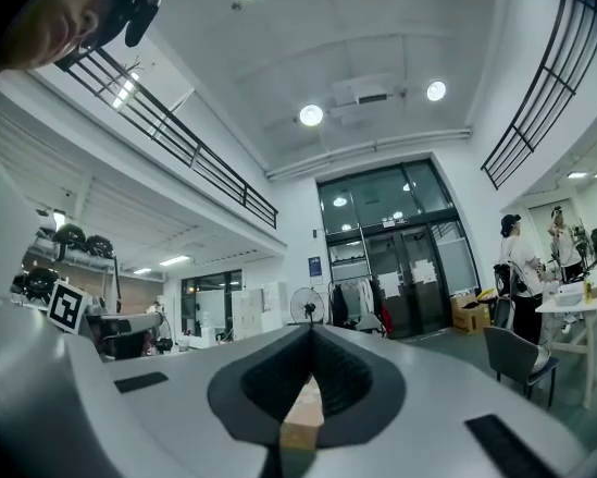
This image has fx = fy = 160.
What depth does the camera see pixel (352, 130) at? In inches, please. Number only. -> 171.1
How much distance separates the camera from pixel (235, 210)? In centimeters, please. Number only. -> 263.7
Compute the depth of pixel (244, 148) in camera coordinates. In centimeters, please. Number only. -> 401.8
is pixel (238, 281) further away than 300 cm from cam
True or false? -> true
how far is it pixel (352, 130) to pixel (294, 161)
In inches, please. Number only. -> 81.6
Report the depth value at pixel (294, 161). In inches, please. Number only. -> 199.5
